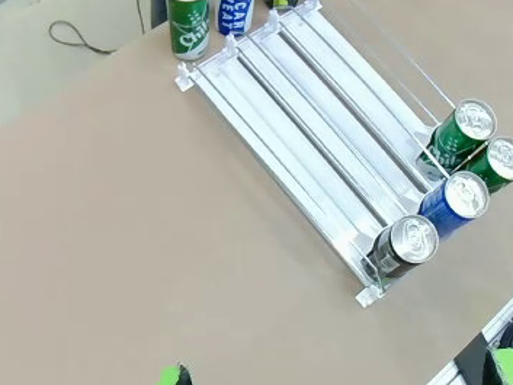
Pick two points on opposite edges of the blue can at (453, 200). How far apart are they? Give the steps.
Physical span ≈ 4.7 cm
Edge pixels: (441, 184), (469, 220)
Span in the image = √((469 - 441)² + (220 - 184)²) = 46 px
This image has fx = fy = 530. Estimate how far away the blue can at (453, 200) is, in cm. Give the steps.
Distance from the camera = focal length × physical span / span in the image = 530 × 4.7 / 46 = 54.2 cm
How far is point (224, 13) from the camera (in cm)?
65.0
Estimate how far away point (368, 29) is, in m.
0.737
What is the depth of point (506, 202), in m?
0.703
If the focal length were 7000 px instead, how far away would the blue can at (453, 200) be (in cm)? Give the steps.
Distance from the camera = focal length × physical span / span in the image = 7000 × 4.7 / 46 = 715.2 cm
